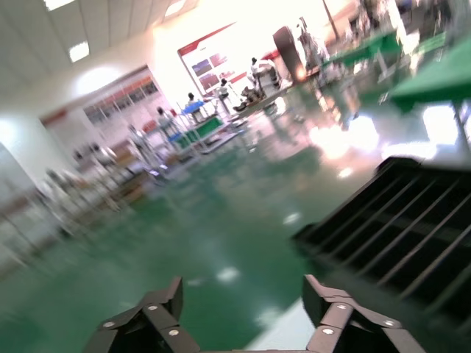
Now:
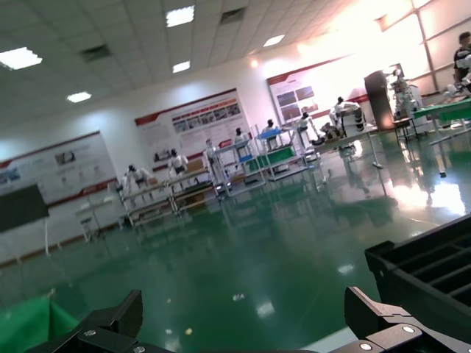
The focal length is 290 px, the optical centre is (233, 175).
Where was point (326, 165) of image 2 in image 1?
[254, 127]
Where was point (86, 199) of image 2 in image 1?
[6, 220]
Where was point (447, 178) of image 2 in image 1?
[359, 118]
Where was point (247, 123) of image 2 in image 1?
[167, 101]
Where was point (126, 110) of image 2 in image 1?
[27, 112]
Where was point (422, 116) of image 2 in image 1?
[329, 64]
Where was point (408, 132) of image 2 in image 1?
[320, 82]
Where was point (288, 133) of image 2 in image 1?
[211, 103]
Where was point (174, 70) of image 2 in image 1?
[72, 57]
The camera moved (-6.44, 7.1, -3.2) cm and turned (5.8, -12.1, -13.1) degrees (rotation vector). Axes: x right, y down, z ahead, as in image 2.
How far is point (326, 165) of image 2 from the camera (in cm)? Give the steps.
In image 1: (254, 127)
Lens distortion: small
With the camera's turn undone = (254, 127) rotated by (-5.8, 12.1, 13.1) degrees = (324, 169)
Parallax in y = 169 - 165 = 4 px, too small to triangulate
Depth by eye ≈ 609.3 cm
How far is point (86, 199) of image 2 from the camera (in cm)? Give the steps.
In image 1: (6, 220)
Lens distortion: small
With the camera's turn undone = (6, 220) rotated by (-5.8, 12.1, 13.1) degrees = (83, 202)
Parallax in x = 83 - 86 = -3 px, too small to triangulate
Depth by eye ≈ 696.3 cm
